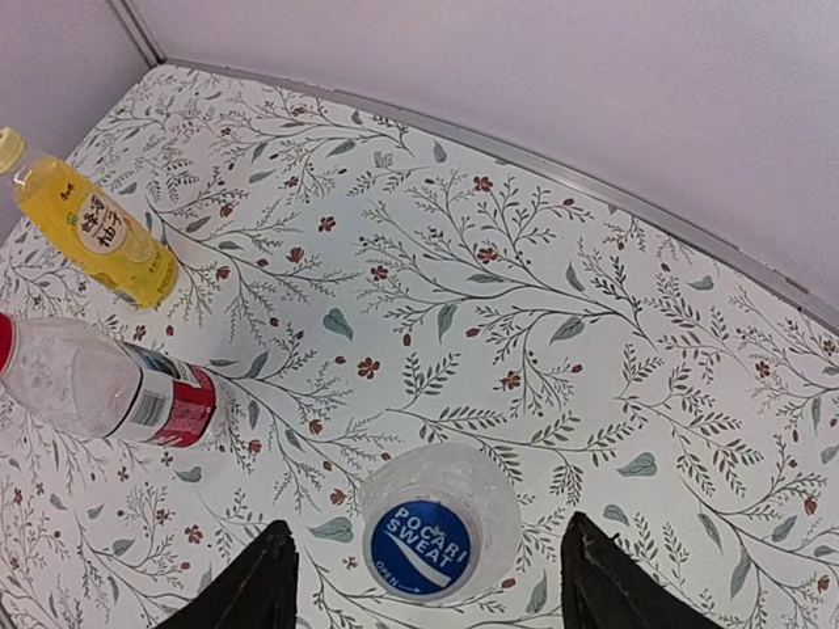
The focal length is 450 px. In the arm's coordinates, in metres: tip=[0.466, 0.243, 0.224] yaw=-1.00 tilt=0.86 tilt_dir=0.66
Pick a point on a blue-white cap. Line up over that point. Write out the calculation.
Blue-white cap: pixel (426, 547)
Going straight down, the gripper lands at: (429, 539)
Gap right in the picture ≈ 0.000 m
Gap up in the picture ≈ -0.002 m
Picture right, in the arm's axes = (cos(yaw), sin(yaw)) = (cos(-1.00), sin(-1.00)) = (0.540, -0.841)
Picture up, in the arm's axes = (-sin(yaw), cos(yaw)) = (0.841, 0.540)
Move = gap right × picture right + gap up × picture up = 0.000 × (0.540, -0.841) + (-0.002) × (0.841, 0.540) = (-0.002, -0.001) m
Goal = tip + move = (0.466, 0.243) + (-0.002, -0.001) = (0.464, 0.242) m
Length of the move = √((-0.002)² + (-0.001)²) = 0.002 m
Lined up already (within 0.02 m)? 0.002 < 0.02, so yes
